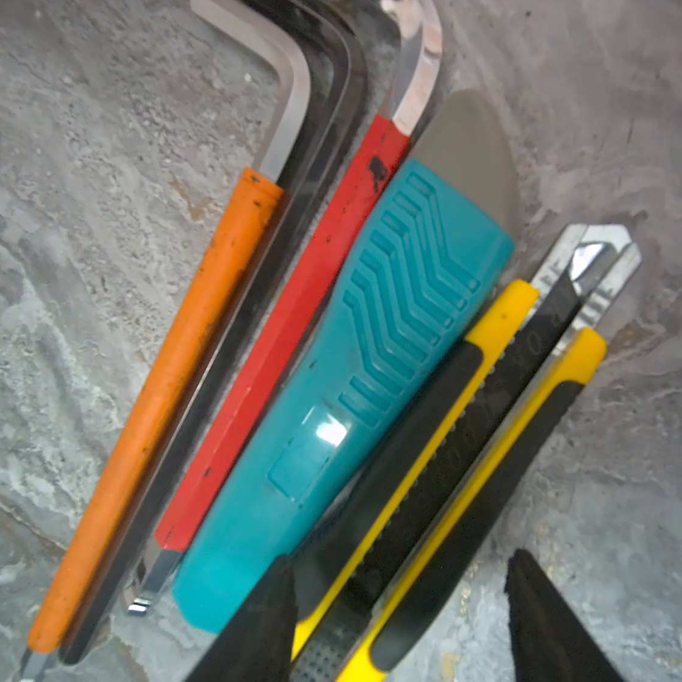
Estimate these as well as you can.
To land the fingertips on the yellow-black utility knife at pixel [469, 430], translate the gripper 19 millimetres to the right, 28 millimetres up and 15 millimetres forward.
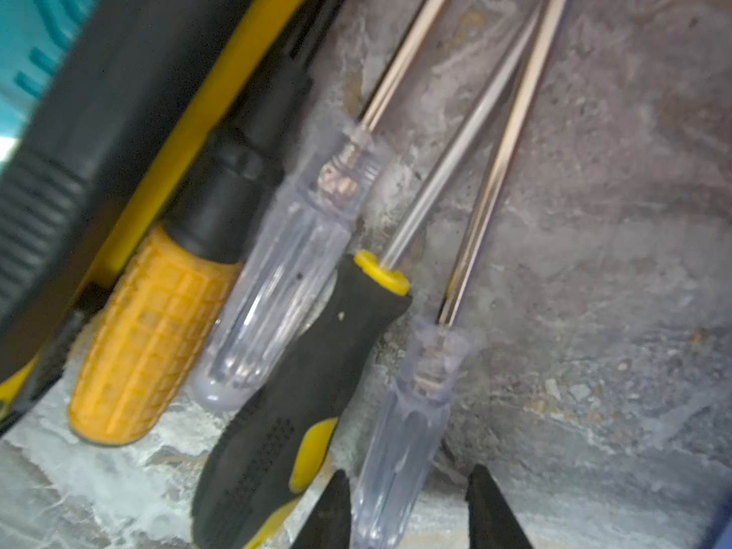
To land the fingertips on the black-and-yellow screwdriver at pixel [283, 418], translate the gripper 26 millimetres to the left, 30 millimetres up and 5 millimetres back.
